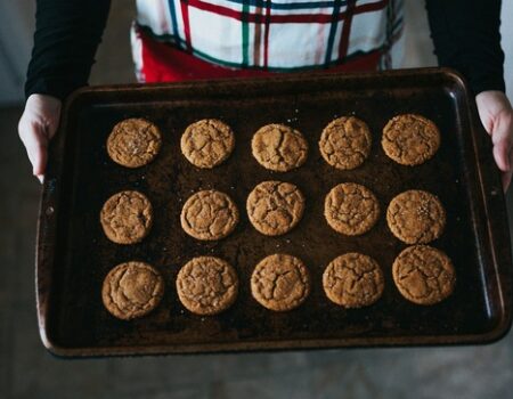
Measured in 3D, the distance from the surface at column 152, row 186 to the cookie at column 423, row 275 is twenty-eight centimetres.
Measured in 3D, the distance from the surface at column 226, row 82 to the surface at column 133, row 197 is fifteen centimetres.
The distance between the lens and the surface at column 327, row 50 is eighty-five centimetres.
